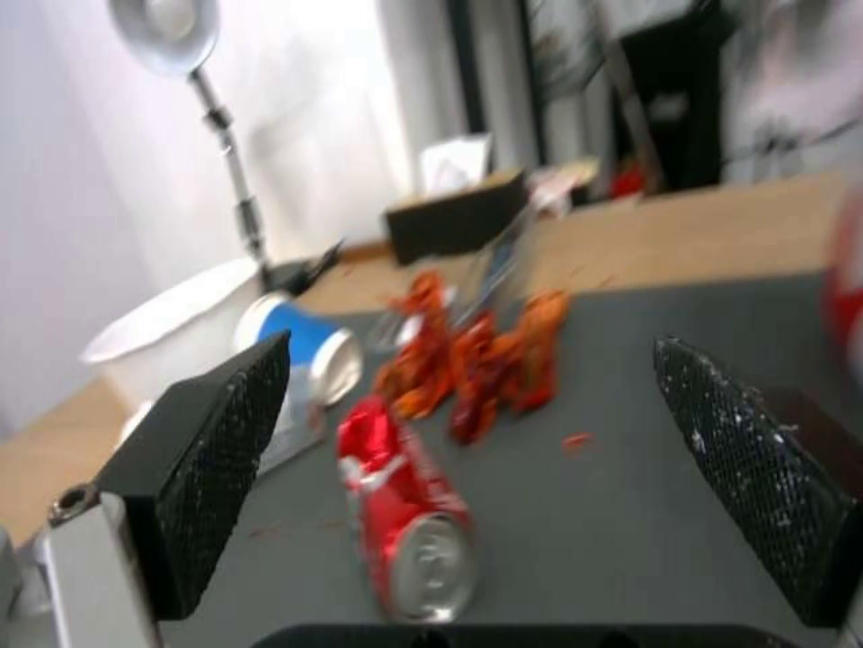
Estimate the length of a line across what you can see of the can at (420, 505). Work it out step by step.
True span ≈ 6.6 cm
Edge pixels: (357, 522), (458, 495)
Span in pixels = √((458 - 357)² + (522 - 495)²) = 105 px
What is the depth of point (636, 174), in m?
2.452
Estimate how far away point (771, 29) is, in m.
2.023
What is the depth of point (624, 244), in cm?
57.4
